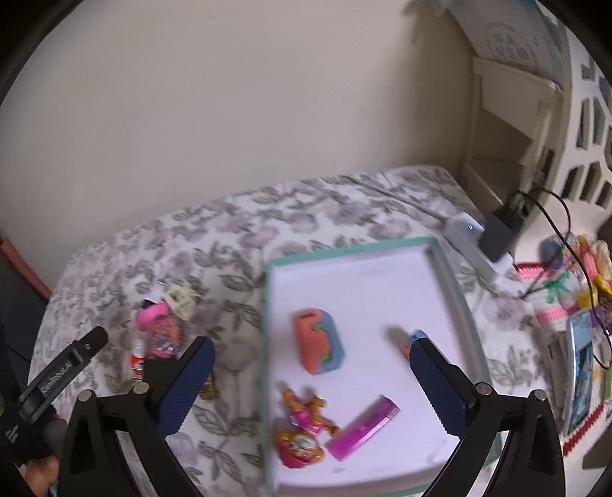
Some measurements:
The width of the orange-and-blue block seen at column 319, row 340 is 4.6 centimeters.
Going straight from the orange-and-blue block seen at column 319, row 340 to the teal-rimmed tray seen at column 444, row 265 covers 18.2 centimeters.
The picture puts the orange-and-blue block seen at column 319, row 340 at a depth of 23.6 centimeters.
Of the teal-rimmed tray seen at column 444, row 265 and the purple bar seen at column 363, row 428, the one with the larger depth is the teal-rimmed tray.
